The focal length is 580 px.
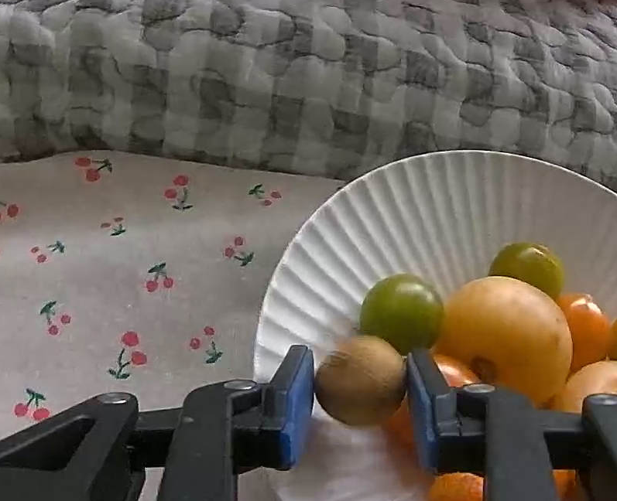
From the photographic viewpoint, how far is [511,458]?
0.075 m

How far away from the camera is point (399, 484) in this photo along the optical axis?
16.9cm

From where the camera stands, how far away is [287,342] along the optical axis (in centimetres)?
17.6

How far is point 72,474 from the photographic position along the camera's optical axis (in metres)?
0.071

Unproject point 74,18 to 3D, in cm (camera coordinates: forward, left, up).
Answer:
(21.9, 10.2, 9.8)

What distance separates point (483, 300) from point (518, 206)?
0.235ft

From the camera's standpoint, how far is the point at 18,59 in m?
0.217

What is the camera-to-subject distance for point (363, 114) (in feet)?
0.827

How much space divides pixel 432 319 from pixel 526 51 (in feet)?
0.543

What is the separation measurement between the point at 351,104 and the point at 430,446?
18.0cm

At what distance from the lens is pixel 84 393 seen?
0.190m

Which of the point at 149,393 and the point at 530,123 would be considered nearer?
the point at 149,393

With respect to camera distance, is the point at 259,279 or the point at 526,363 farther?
the point at 259,279

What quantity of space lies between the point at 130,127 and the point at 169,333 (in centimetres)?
9.6

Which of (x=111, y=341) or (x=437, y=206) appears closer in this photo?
(x=111, y=341)

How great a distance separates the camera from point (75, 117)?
9.34 inches

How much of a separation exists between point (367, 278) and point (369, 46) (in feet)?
0.363

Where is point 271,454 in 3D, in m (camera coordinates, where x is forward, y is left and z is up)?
(0.104, 0.007, -0.038)

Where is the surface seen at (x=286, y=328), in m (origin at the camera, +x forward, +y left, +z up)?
(0.178, 0.007, -0.024)

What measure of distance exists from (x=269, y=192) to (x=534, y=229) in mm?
118

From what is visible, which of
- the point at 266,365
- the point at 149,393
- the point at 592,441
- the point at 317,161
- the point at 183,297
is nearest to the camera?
the point at 592,441

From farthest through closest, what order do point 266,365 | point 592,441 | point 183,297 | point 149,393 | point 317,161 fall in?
point 317,161, point 183,297, point 149,393, point 266,365, point 592,441

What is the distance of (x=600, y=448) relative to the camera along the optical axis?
0.077 meters
